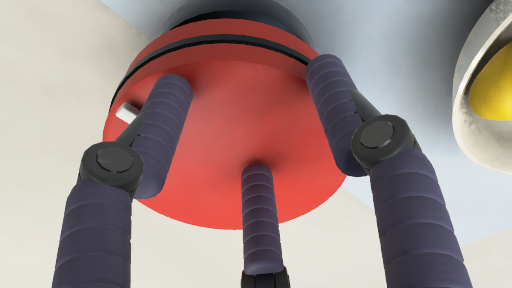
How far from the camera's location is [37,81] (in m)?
0.224

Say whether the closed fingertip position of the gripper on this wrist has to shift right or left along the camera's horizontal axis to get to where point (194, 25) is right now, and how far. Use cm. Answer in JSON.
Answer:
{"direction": "left", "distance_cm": 2.3}

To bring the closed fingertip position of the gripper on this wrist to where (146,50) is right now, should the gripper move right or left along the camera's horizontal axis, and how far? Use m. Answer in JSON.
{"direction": "left", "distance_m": 0.043}

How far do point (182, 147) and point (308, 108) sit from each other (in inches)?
2.16

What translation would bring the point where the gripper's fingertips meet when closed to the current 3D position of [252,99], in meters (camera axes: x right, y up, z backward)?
(0.001, 0.013, -0.003)

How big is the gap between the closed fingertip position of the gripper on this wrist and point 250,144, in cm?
2.1

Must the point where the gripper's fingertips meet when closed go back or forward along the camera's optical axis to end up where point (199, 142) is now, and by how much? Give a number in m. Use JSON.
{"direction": "forward", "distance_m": 0.019}

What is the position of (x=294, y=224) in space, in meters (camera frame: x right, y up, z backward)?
(0.037, -0.077, -0.344)

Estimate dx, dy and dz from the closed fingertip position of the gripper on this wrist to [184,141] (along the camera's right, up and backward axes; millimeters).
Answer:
(-28, -3, -19)

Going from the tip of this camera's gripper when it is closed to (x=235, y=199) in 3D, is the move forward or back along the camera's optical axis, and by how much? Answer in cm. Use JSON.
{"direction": "forward", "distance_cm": 4.8}

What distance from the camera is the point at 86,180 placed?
8.0 centimetres

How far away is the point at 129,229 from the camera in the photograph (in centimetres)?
7.7

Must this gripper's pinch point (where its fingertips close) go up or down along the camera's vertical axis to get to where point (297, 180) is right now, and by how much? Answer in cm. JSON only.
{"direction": "down", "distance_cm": 2.1}

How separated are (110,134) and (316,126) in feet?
0.272

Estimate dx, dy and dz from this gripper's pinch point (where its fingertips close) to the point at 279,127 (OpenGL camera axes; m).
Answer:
(0.011, 0.003, -0.013)

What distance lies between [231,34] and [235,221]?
101 mm

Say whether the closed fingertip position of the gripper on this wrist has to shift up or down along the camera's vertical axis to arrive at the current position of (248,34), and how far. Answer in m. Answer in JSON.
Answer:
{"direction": "up", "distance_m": 0.038}

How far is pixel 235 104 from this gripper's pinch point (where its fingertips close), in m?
0.013

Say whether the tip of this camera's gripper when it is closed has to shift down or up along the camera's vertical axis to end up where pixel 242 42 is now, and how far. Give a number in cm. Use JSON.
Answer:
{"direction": "up", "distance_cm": 3.3}

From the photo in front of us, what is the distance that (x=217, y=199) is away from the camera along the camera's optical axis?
0.178m
